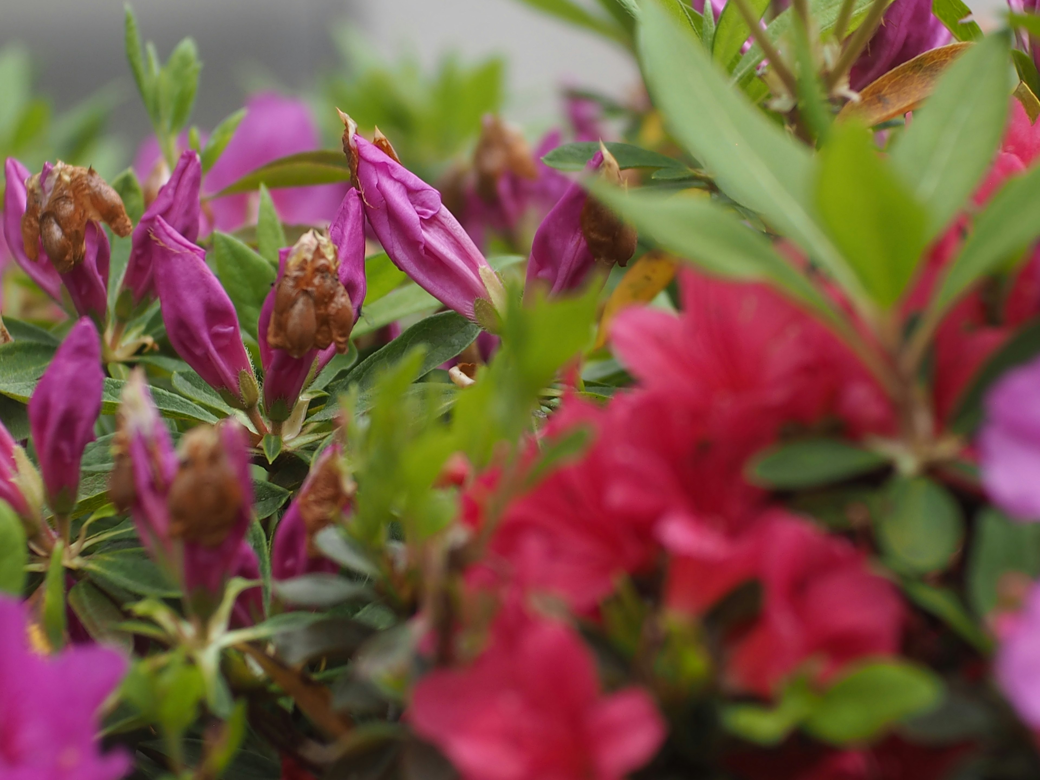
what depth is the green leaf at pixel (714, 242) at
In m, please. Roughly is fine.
The camera is 0.17 metres from the green leaf at pixel (714, 242).
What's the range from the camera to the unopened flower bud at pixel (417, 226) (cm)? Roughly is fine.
I'd estimate 23 centimetres.
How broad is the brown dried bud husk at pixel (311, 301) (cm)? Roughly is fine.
1 centimetre
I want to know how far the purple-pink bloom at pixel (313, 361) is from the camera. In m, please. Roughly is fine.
It's 0.23 metres away.
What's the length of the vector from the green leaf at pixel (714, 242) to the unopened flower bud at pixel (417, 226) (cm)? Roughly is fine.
Best guess: 7 centimetres.
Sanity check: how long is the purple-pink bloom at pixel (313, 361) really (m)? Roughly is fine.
I make the purple-pink bloom at pixel (313, 361) about 0.04 metres.
